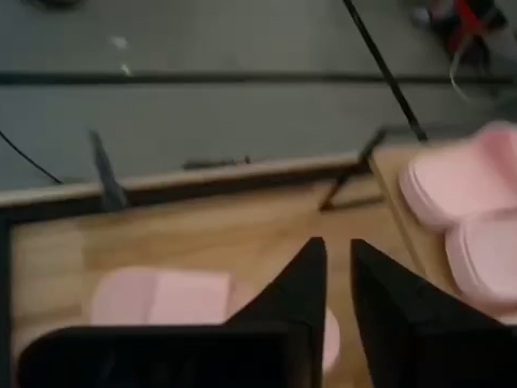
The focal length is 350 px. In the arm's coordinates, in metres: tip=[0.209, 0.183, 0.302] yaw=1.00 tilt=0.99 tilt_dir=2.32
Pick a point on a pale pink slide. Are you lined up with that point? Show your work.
Pale pink slide: pixel (494, 172)
Going straight down, the gripper lands at: (208, 378)
Offset right in the picture ≈ 0.258 m
Offset up in the picture ≈ 0.194 m
Picture right, in the arm's axes = (cos(yaw), sin(yaw)) = (cos(1.00), sin(1.00)) = (0.540, 0.841)
Picture up, in the arm's axes = (-sin(yaw), cos(yaw)) = (-0.841, 0.540)
Move = offset right × picture right + offset up × picture up = 0.258 × (0.540, 0.841) + 0.194 × (-0.841, 0.540) = (-0.024, 0.322) m
Goal = tip + move = (0.209, 0.183) + (-0.024, 0.322) = (0.185, 0.505) m
Distance to move = √((-0.024)² + 0.322²) = 0.323 m
Lined up (within 0.02 m)? 0.323 ≥ 0.02, so no
